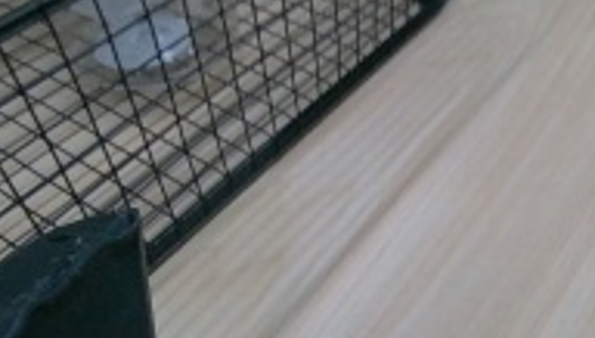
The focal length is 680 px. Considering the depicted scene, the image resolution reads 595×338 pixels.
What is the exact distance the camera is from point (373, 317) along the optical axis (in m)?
0.220

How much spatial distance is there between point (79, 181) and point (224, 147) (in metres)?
0.056

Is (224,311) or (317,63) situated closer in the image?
(224,311)

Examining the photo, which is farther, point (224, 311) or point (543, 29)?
point (543, 29)

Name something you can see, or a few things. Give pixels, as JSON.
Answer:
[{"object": "black wire mesh basket", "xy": [221, 17]}]

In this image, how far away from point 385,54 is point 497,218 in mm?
105

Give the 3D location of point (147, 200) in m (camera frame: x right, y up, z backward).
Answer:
(-0.052, -0.011, -0.254)

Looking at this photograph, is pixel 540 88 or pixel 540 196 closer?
pixel 540 196

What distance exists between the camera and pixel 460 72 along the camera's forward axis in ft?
0.999

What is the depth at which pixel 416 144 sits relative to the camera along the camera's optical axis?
27.5cm

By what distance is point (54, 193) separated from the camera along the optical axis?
0.272m

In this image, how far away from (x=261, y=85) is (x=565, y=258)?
0.496 feet

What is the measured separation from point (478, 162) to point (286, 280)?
0.300 ft

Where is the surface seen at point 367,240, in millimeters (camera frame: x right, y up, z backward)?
(26, -26, -242)

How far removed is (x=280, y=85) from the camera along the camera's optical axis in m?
0.304

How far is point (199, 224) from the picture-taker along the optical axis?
252mm

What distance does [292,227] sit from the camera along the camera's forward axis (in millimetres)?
250

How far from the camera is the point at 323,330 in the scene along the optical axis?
0.219 metres
